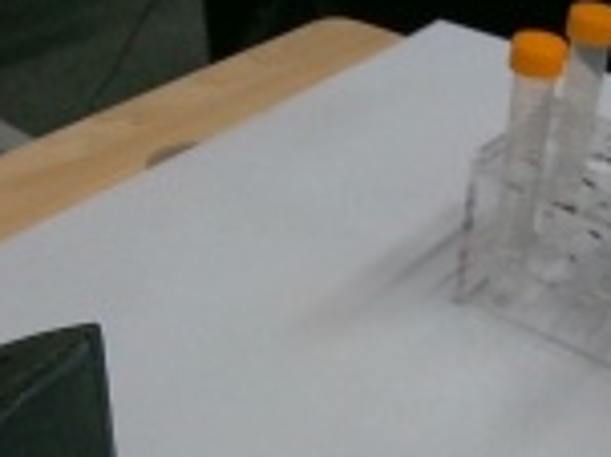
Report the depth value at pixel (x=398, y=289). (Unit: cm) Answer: 39.9
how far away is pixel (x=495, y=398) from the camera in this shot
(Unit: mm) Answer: 338
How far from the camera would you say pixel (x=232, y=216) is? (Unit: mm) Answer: 448
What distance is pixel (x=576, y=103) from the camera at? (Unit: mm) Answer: 373
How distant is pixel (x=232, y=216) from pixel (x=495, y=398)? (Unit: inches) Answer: 6.7
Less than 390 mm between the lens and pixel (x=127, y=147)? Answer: No
